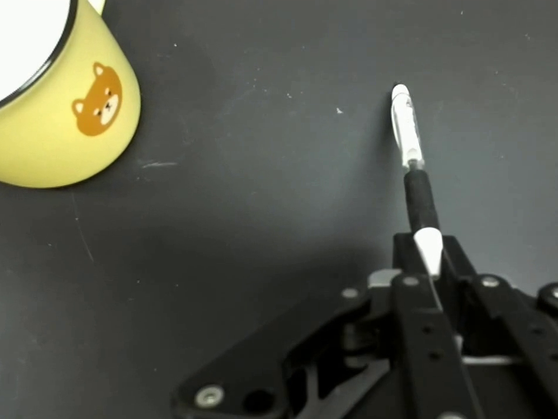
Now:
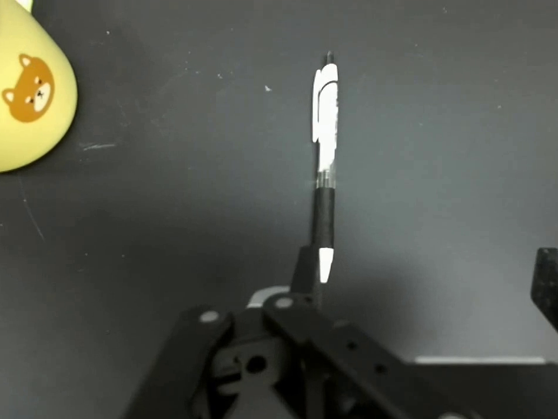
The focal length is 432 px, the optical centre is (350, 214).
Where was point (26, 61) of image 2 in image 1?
[100, 70]
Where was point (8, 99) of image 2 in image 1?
[77, 110]
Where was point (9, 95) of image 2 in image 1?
[78, 106]
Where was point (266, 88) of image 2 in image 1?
[338, 110]
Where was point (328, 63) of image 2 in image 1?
[397, 85]
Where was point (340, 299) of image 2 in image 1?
hidden
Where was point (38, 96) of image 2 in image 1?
[106, 109]
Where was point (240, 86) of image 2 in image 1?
[310, 107]
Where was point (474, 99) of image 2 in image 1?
out of view
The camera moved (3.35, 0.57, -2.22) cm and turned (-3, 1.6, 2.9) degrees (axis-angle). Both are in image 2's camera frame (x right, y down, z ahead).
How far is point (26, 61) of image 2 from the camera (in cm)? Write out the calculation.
Same point in image 1: (100, 70)
Lens distortion: small
With the camera's turn undone = (100, 70) rotated by (3, -1.6, -2.9) degrees = (71, 55)
Parallax in x = 71 - 26 = 45 px
Pixels from centre = 71 - 350 = -279 px
Depth = (focal length * move right - pixels from centre * move ahead) / parallax = (432 * 3.35 - (-279) * (-2.22)) / 45 = (1447.2 - 619.38) / 45 = 827.82 / 45 = 18.4 cm
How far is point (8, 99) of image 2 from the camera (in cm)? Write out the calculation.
Same point in image 1: (77, 110)
Lens distortion: small
With the camera's turn undone = (77, 110) rotated by (3, -1.6, -2.9) degrees = (50, 98)
Parallax in x = 50 - 8 = 42 px
Pixels from centre = 50 - 350 = -300 px
Depth = (focal length * move right - pixels from centre * move ahead) / parallax = (432 * 3.35 - (-300) * (-2.22)) / 42 = (1447.2 - 666) / 42 = 781.2 / 42 = 18.6 cm
